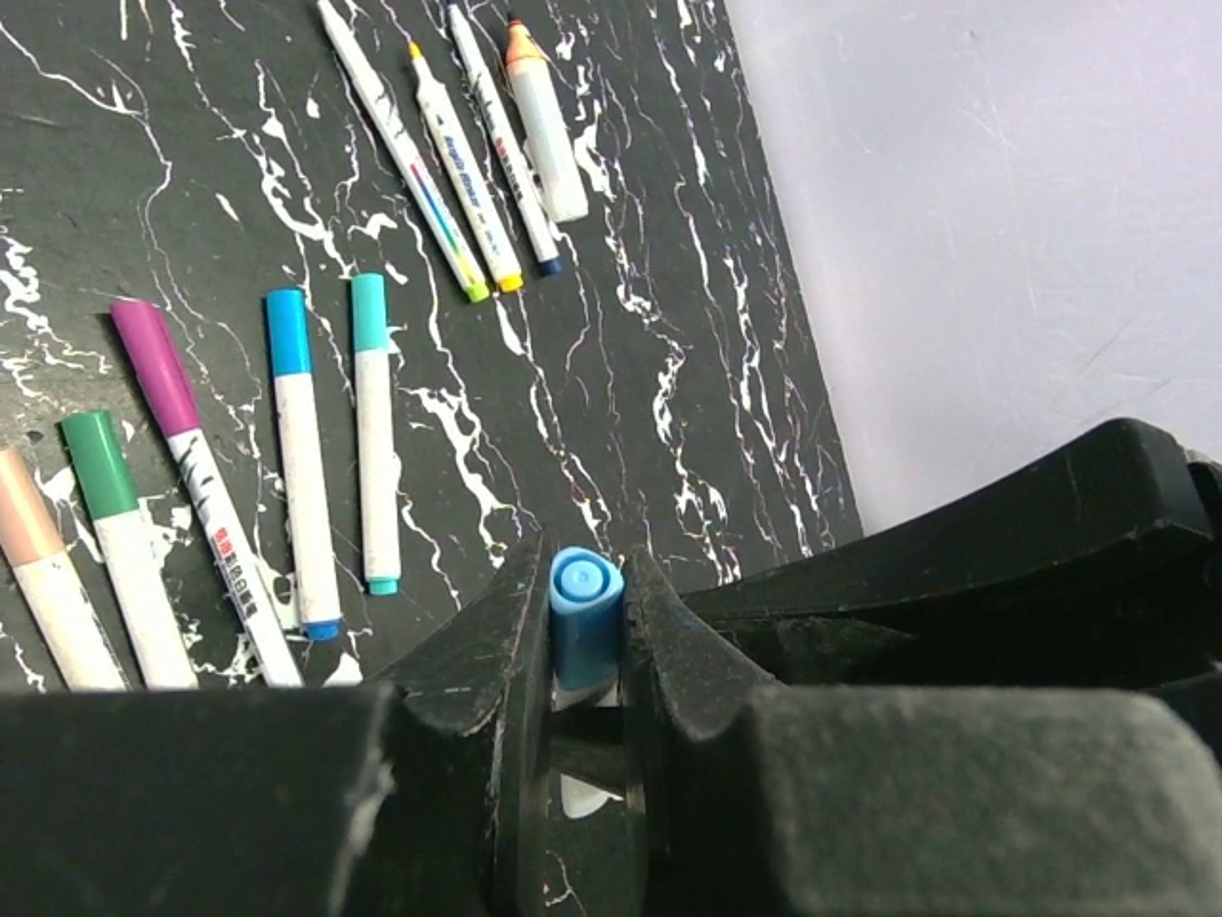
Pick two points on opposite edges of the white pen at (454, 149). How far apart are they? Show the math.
Physical size ~ 11.2 cm
Edge pixels: (409, 42), (513, 289)
Apparent size = sqrt((513 - 409)**2 + (289 - 42)**2) = 268 px
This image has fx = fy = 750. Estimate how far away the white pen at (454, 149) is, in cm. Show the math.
Distance = focal length * physical size / apparent size = 750 * 11.2 / 268 = 31.3 cm
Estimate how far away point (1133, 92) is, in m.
0.491
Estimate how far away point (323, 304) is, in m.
0.280
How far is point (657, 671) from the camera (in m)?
0.083
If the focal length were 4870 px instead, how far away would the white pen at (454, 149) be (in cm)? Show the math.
Distance = focal length * physical size / apparent size = 4870 * 11.2 / 268 = 203.5 cm
